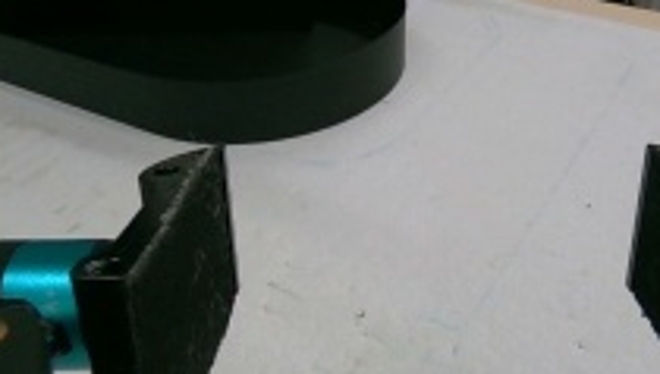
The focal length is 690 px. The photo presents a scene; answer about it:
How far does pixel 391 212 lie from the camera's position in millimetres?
257

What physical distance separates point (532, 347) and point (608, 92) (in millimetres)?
168

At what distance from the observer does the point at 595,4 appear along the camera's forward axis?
0.433 m

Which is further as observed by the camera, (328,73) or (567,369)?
(328,73)

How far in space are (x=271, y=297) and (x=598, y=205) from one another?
12.6 centimetres

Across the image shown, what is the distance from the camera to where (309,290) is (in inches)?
8.91

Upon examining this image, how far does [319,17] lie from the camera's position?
0.403 metres

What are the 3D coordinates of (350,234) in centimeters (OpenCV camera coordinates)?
(0.8, 1.7, 24.8)

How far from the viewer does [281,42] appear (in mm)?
383

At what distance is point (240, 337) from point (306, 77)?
0.121 meters

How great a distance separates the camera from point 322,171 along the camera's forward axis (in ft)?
0.925

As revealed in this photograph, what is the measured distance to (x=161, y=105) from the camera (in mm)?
300

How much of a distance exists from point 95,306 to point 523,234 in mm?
189

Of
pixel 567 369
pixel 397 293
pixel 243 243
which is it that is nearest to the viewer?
pixel 567 369

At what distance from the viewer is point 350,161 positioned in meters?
0.286

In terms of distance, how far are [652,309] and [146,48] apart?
1.090 feet

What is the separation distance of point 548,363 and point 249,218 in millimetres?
121

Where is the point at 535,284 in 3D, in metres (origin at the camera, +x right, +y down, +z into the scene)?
(0.068, 0.032, 0.220)

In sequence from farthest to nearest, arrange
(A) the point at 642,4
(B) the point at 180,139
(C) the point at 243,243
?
(A) the point at 642,4 > (B) the point at 180,139 > (C) the point at 243,243

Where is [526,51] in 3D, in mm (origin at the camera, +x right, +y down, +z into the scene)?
(104, -71, 357)

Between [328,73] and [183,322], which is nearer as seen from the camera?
[183,322]

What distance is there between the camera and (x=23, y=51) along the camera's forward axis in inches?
13.23

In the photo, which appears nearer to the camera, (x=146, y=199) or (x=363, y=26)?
(x=146, y=199)
